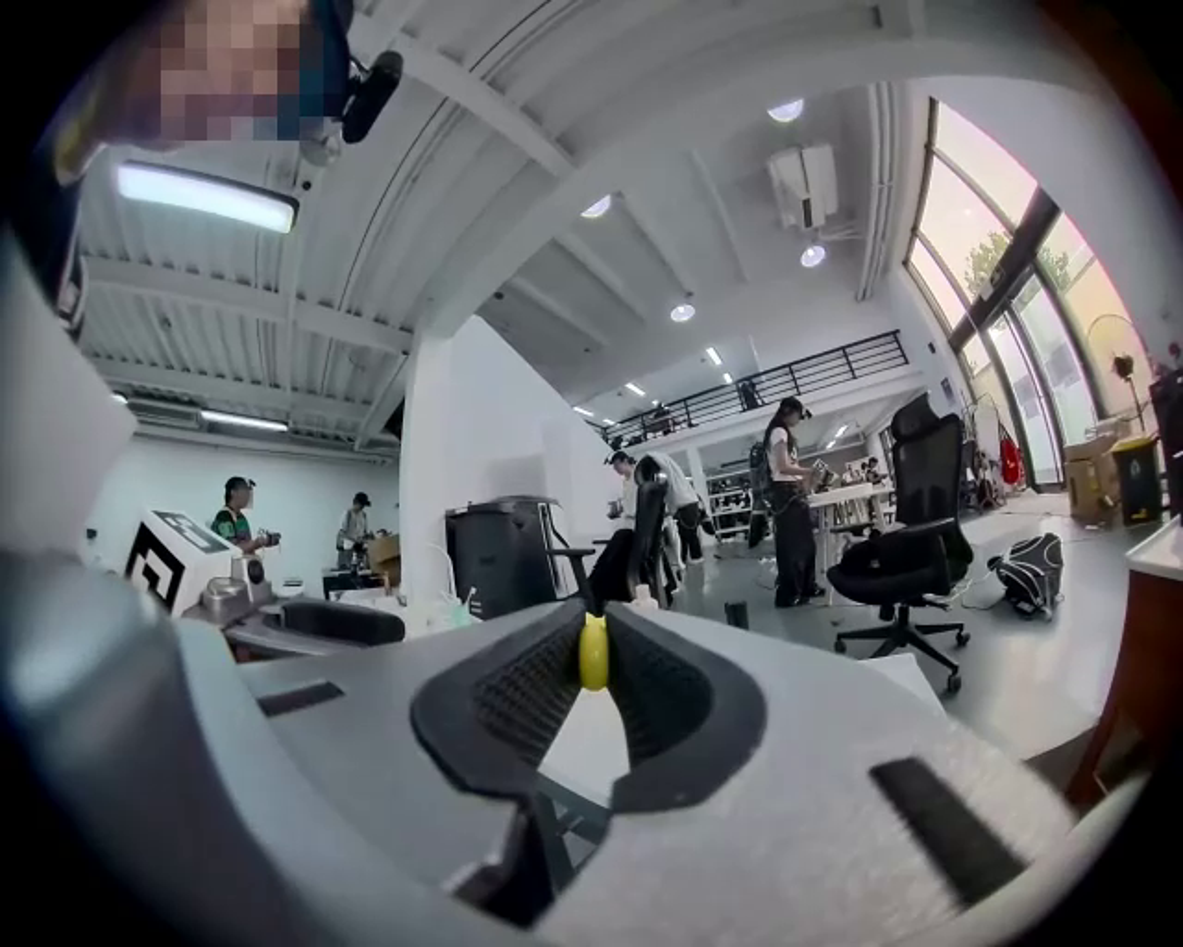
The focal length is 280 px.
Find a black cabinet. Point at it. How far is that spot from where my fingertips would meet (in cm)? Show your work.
Where the fingertips would meet: pixel (580, 591), depth ≈ 10.7 cm
Black cabinet: pixel (496, 550), depth ≈ 148.9 cm
Ahead = object depth - fingertip depth = 148.9 - 10.7 = 138.2 cm
Right of the fingertips ≈ -57.1 cm
Down from the fingertips ≈ 45.5 cm
Distance = sqrt(ahead^2 + right^2 + down^2) = sqrt(138.2^2 + (-57.1)^2 + 45.5^2) = 156.3 cm
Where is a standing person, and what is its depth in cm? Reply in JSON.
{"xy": [793, 498], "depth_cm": 185.1}
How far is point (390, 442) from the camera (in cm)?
375.8
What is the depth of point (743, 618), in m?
0.47
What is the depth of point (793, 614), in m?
1.60
